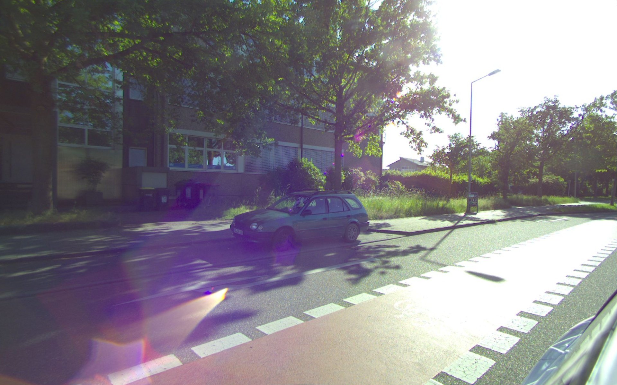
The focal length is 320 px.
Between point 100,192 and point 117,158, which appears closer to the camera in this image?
point 100,192

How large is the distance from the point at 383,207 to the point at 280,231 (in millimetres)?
9545

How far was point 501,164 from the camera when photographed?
32857mm

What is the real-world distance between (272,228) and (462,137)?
21.6m

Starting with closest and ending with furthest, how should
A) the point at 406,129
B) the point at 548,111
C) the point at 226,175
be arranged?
the point at 406,129 → the point at 226,175 → the point at 548,111

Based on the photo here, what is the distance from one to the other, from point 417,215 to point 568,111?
102ft

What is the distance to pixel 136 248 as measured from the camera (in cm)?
730

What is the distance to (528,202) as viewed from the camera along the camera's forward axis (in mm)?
29553

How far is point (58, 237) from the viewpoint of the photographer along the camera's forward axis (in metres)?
7.75

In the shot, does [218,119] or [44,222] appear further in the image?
[218,119]

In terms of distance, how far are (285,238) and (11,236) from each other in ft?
21.5

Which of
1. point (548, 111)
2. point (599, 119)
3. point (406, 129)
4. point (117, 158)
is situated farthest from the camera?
point (548, 111)

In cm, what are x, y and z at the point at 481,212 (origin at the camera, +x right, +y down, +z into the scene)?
(1074, 137, 1930)

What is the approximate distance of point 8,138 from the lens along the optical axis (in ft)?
48.5

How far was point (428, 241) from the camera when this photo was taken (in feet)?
31.6

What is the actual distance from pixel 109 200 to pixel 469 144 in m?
22.7

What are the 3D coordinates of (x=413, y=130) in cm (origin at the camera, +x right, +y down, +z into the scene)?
(630, -324, 1841)

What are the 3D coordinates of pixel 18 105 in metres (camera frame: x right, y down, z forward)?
(-10.68, -2.99, 11.93)

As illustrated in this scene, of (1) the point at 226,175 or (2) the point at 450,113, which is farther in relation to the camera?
(1) the point at 226,175

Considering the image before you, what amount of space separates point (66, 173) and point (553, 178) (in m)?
67.0

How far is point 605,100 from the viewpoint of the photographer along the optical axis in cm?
3090

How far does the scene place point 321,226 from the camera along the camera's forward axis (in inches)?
334

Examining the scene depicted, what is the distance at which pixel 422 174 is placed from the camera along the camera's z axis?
2846 centimetres
